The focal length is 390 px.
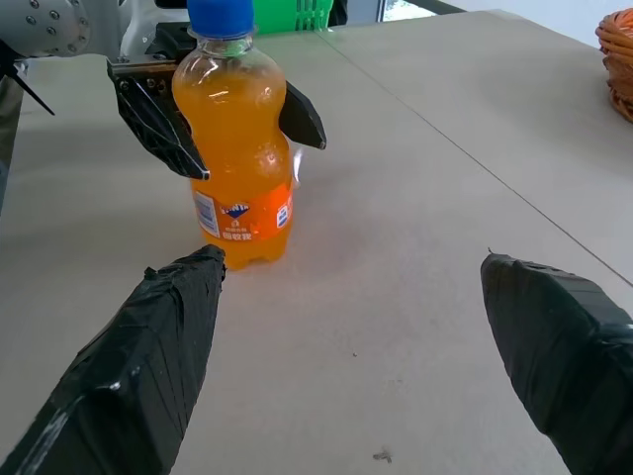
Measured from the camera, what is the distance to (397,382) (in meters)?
0.206

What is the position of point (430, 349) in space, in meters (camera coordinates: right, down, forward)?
(0.067, 0.064, 0.219)

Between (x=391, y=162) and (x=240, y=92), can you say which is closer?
(x=240, y=92)

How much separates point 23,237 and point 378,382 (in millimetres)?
259

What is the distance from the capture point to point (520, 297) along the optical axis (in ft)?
0.272

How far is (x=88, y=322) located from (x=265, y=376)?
11.0cm

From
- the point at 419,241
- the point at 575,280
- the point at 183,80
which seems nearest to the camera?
the point at 575,280

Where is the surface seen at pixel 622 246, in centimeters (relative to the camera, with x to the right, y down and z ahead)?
(22.4, 0.7, 27.7)

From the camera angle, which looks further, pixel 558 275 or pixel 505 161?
pixel 505 161

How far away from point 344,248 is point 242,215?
0.274 ft

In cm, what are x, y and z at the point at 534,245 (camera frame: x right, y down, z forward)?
(16.0, 0.6, 27.7)

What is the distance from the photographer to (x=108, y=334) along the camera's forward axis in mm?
62

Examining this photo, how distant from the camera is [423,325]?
231mm

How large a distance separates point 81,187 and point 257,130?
7.79 inches

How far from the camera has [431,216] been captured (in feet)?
0.979

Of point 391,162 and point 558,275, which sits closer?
point 558,275

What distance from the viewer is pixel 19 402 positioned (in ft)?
0.633

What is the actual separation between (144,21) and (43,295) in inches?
6.89

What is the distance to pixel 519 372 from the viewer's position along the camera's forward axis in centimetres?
8.1

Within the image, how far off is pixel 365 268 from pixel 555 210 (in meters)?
0.168

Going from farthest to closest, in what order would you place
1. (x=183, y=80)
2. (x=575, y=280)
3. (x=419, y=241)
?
1. (x=419, y=241)
2. (x=183, y=80)
3. (x=575, y=280)

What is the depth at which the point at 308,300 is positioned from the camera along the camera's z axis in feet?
0.804

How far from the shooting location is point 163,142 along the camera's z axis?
0.608ft
